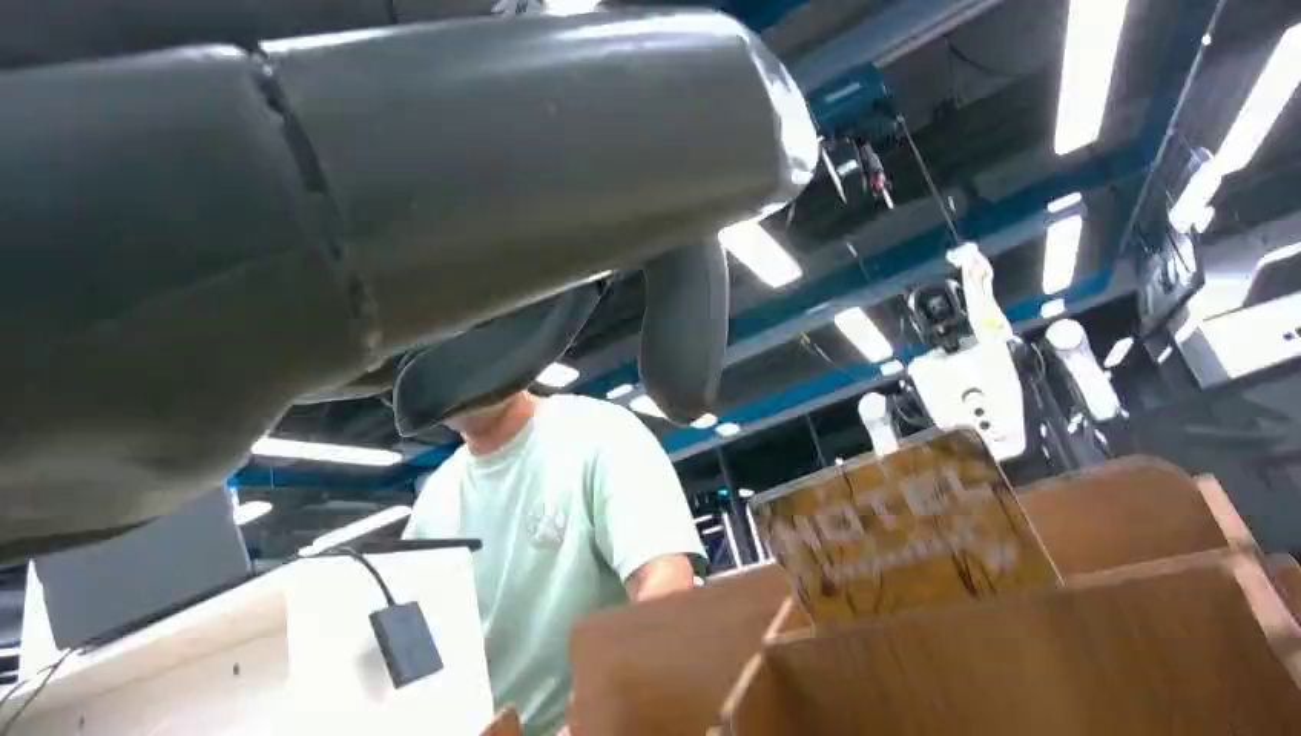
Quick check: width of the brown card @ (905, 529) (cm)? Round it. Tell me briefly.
About 4 centimeters across.

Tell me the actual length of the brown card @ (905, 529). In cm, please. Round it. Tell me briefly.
Probably 6 centimeters.

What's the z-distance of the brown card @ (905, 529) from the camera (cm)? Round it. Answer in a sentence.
It's roughly 15 centimeters from the lens.

